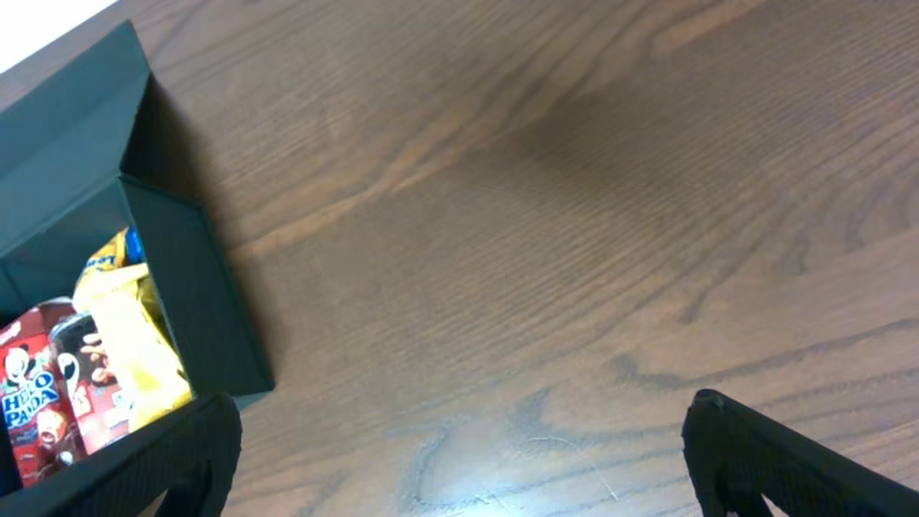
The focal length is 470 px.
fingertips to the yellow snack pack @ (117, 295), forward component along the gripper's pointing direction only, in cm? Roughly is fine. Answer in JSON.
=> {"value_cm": 21}
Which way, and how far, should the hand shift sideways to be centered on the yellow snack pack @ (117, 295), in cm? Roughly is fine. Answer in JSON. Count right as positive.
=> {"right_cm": -24}
